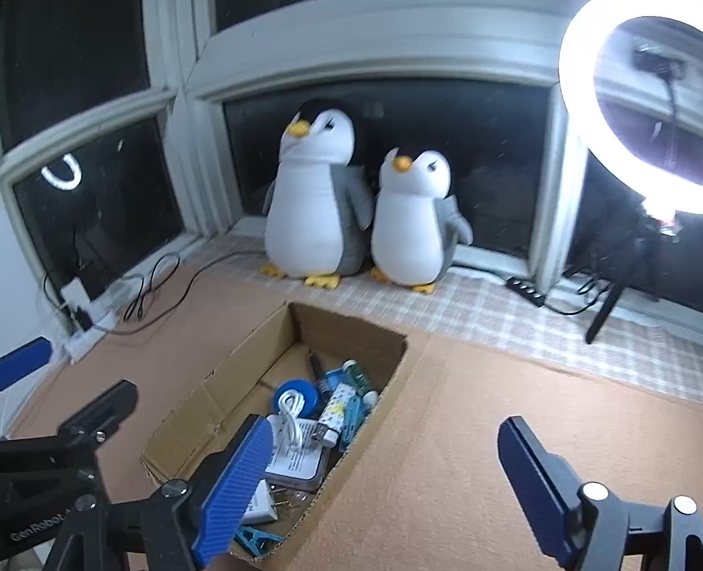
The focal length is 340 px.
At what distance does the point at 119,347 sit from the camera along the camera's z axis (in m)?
0.490

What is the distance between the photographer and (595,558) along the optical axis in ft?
0.125

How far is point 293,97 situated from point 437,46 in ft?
0.986

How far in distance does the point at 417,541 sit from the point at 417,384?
17.9 centimetres

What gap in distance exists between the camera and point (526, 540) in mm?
205

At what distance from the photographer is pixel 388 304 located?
501mm

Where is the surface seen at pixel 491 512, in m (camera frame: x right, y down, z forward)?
(0.121, 0.198, 0.235)

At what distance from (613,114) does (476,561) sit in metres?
0.548

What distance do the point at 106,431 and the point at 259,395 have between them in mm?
268

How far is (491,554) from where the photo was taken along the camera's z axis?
0.665 ft

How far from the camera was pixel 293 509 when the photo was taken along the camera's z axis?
0.842 ft

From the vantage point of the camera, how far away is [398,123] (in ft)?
1.682

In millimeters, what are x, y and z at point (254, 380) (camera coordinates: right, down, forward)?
(-117, 110, 388)

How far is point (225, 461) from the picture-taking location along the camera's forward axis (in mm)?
85

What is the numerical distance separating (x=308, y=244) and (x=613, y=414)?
0.485 m

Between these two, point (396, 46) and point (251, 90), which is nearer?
point (396, 46)

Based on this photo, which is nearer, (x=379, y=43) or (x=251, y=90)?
(x=379, y=43)

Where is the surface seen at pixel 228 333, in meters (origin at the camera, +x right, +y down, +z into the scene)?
(-0.182, 0.067, 0.483)

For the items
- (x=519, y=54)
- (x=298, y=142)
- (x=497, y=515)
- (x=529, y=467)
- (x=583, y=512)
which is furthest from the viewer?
(x=298, y=142)

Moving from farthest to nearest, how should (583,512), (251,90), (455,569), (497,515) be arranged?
(251,90) → (497,515) → (455,569) → (583,512)

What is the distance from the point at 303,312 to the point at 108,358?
0.368 meters

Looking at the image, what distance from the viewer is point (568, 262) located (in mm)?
466

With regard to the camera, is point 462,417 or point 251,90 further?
point 251,90
